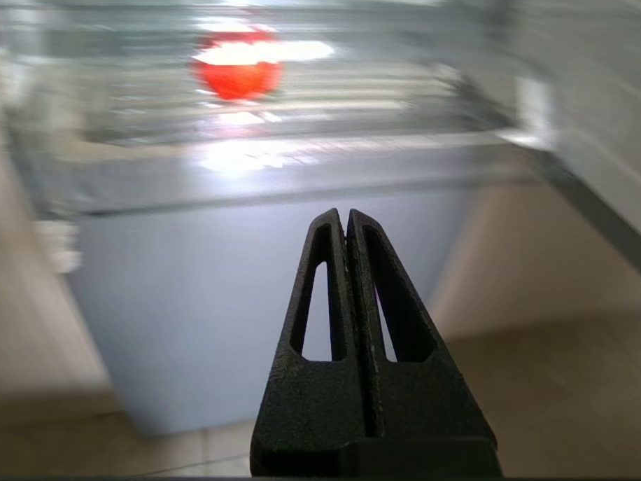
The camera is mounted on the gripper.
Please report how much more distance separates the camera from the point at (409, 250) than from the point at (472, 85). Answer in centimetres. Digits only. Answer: 14
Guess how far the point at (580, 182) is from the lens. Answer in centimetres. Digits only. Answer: 42
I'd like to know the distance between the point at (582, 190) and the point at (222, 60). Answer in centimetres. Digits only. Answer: 35
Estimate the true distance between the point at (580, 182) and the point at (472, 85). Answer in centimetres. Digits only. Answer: 20
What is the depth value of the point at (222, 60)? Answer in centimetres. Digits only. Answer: 39
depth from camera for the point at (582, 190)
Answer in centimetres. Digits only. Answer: 42
